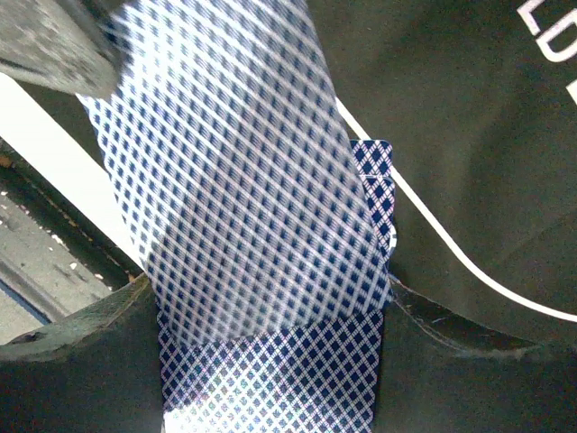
The depth of the spot at pixel x=149, y=45 is 3.4 in.
The actual distance between the spot at pixel x=520, y=297 and the spot at pixel x=529, y=170 is close to 3.3 in.
The z-distance from the camera to the spot at pixel x=228, y=354 is 2.4 in.
The vector from the spot at pixel x=149, y=45 to the spot at pixel x=320, y=296 has a length of 2.9 in.
The vector from the spot at pixel x=228, y=354 to the spot at pixel x=215, y=105 has a length of 2.2 in.
Of the two, the spot at pixel x=520, y=297 and the spot at pixel x=320, y=296, the farther is the spot at pixel x=520, y=297.
